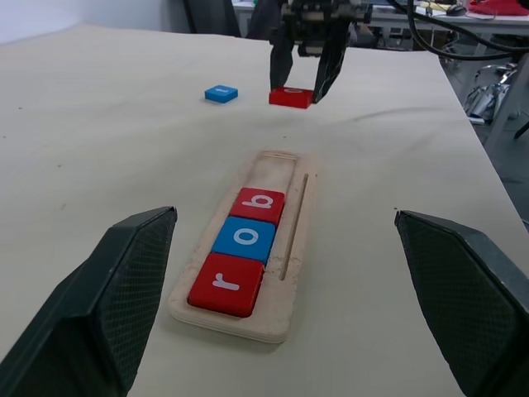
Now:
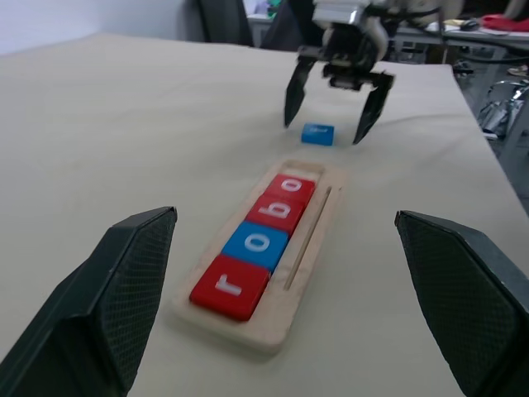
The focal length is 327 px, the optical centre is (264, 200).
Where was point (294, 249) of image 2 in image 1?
[282, 241]
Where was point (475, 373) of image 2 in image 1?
on the gripper
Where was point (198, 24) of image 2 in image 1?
[183, 14]
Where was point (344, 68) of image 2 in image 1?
moved
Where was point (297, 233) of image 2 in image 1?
[285, 225]
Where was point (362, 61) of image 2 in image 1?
moved
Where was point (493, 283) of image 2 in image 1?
on the gripper
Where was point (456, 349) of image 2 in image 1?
on the gripper
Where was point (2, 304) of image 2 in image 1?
out of view
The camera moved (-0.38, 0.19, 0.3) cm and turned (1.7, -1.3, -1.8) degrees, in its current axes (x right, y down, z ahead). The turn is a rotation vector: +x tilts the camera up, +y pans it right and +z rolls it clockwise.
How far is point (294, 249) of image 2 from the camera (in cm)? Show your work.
In image 1: (282, 241)
Lens distortion: small
With the camera's turn undone = (282, 241) rotated by (-1.7, 1.3, 1.8) degrees = (288, 252)
Parallax in x = 288 - 294 = -6 px, too small to triangulate
Depth ≈ 20.1 cm
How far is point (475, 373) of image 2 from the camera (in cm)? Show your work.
In image 1: it moves with the camera, so can't triangulate
Depth ≈ 6.5 cm
